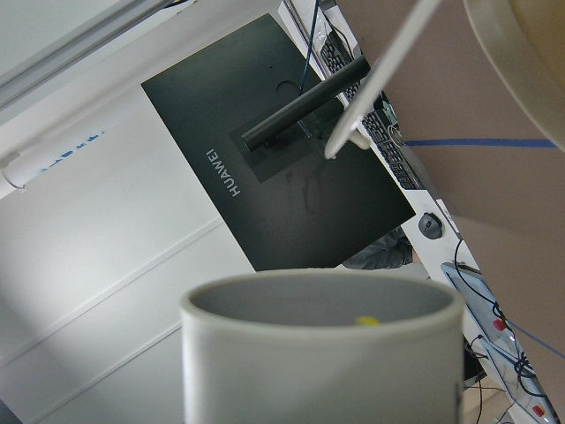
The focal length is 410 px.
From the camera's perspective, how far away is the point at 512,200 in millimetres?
515

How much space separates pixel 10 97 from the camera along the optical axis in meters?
0.606

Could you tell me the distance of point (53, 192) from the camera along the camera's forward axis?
242.2cm

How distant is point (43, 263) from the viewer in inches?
96.72

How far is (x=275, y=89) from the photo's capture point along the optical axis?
0.824 m

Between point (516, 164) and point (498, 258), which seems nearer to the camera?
point (516, 164)

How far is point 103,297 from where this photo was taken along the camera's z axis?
2.536m

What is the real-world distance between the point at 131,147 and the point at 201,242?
0.721 metres

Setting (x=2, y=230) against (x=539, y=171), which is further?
(x=2, y=230)

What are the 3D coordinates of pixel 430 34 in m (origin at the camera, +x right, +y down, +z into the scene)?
(0.168, -0.201, 0.466)

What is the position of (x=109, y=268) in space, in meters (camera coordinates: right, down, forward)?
(-1.072, 0.355, 2.521)

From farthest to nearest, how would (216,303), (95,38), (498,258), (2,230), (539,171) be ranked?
(2,230) > (498,258) > (95,38) > (539,171) > (216,303)

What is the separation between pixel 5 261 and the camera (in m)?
2.422

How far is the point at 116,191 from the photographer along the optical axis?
2.479 metres

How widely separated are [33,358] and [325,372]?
3.005 meters

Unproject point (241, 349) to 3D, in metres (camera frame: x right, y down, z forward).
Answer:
(-0.010, 0.032, 0.095)

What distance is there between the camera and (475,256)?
726 mm

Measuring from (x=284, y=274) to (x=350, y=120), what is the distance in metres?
0.111

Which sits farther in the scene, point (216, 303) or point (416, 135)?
point (416, 135)

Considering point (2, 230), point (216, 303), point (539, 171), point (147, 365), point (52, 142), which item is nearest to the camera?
point (216, 303)

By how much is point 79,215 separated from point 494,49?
8.638 feet

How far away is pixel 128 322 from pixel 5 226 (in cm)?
91.8

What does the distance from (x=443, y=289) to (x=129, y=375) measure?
287.8cm
